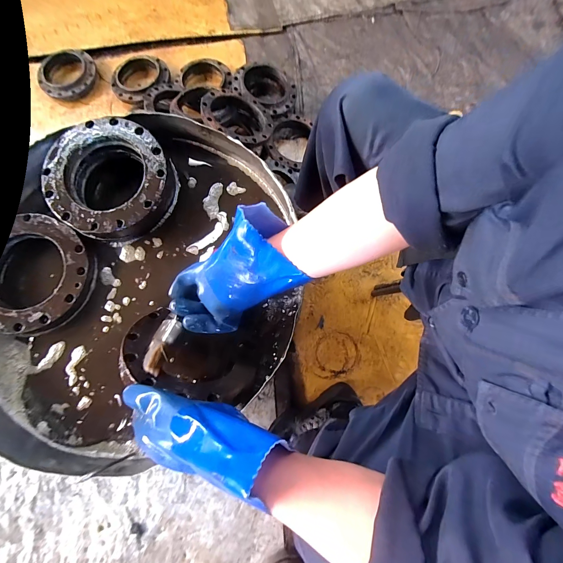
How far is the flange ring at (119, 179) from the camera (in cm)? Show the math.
Endpoints: (40, 181), (179, 181)
Physical size ~ 24.6 cm
Size in pixels = 179 - 40 = 139 px
Focal length ~ 280 px
Distance from the camera = focal length * physical size / size in pixels = 280 * 24.6 / 139 = 49.6 cm
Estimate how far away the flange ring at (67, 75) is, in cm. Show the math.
Endpoints: (37, 75), (98, 75)
Physical size ~ 22.3 cm
Size in pixels = 98 - 37 = 61 px
Distance from the camera = focal length * physical size / size in pixels = 280 * 22.3 / 61 = 102.4 cm
